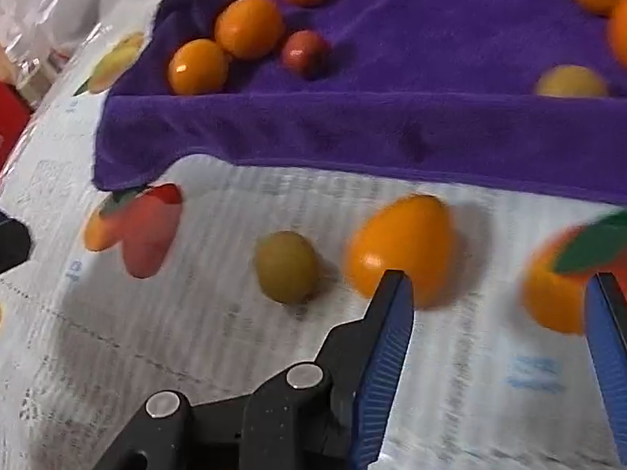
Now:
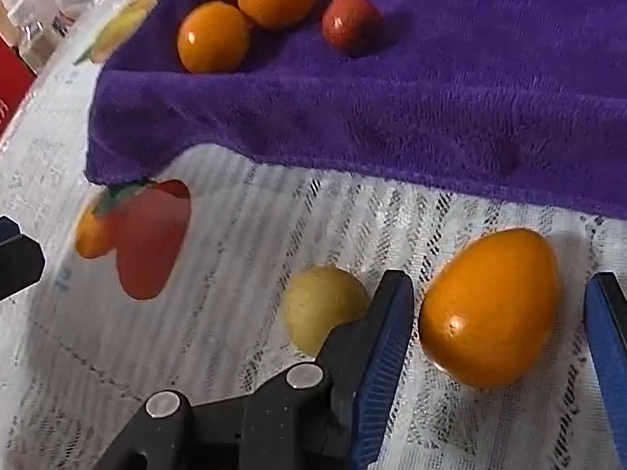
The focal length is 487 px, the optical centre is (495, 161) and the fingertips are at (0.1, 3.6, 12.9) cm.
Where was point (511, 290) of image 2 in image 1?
[412, 235]
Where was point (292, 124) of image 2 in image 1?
[261, 131]
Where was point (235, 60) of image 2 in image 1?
[216, 85]
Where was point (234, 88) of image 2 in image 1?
[216, 104]
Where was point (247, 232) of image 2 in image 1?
[228, 220]
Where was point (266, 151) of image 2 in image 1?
[242, 155]
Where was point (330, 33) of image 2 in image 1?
[290, 61]
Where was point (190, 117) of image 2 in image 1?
[181, 130]
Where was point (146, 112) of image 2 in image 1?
[145, 127]
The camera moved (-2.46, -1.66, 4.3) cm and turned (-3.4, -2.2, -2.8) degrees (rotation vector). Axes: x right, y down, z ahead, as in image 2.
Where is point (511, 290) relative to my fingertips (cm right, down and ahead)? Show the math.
Same point in image 1: (412, 235)
Lens distortion: small
With the camera's turn undone = (412, 235) rotated by (3.4, 2.2, 2.8) degrees = (429, 202)
Disparity in y = 202 - 290 = -88 px
Pixels from centre = 202 - 161 = 41 px
Depth = (focal length · move down - pixels from centre · move ahead) / disparity = (487 · (-1.66) - 41 · 4.3) / (-88) = (-808.42 - 176.3) / (-88) = -984.72 / (-88) = 11.2 cm
Right of the camera = (x - centre x) · depth / focal length = (511 - 495) · 11.2 / 487 = 0.4 cm
Down from the camera = (y - centre y) · depth / focal length = (290 - 161) · 11.2 / 487 = 3.0 cm
From the fingertips = (right, down, depth) - fingertips = (0.4, 3.0, 11.2) - (0.1, 3.6, 12.9) = (0.3, -0.6, -1.7) cm
Would closing now pinch that exact spot? maybe
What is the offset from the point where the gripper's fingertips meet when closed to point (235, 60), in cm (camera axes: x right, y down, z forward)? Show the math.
Same point in image 1: (216, 85)
Lens distortion: too large to triangulate
Depth ≈ 18.4 cm
Right of the camera ≈ -11.2 cm
Down from the camera ≈ -4.3 cm
From the fingertips = (right, down, depth) - fingertips = (-11.2, -4.3, 18.4) - (0.1, 3.6, 12.9) = (-11.3, -7.9, 5.5) cm
Would closing now pinch that exact spot? no
